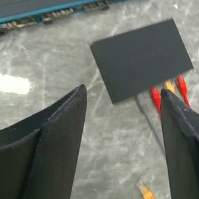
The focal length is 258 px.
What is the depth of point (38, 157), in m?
0.077
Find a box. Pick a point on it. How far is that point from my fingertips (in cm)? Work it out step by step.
Where the fingertips would meet: pixel (122, 93), depth ≈ 14.9 cm
Box: pixel (140, 58), depth ≈ 41.7 cm
Ahead = object depth − fingertip depth = 41.7 − 14.9 = 26.8 cm
Right of the fingertips ≈ 1.9 cm
Down from the fingertips ≈ -2.5 cm
Distance = √(ahead² + right² + down²) = √(26.8² + 1.9² + (-2.5)²) = 27.0 cm
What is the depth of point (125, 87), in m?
0.394
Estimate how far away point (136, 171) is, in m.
0.397
